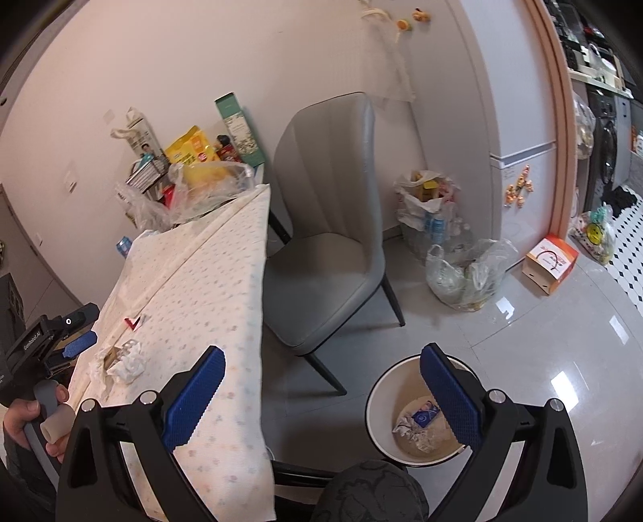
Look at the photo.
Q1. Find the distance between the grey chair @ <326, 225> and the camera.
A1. 897 millimeters

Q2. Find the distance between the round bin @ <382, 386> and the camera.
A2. 483 millimeters

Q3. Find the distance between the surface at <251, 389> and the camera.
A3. 236 millimeters

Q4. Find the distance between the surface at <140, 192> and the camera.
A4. 697 millimeters

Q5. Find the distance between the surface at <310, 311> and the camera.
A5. 667 millimeters

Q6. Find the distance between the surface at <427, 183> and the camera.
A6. 1012 millimeters

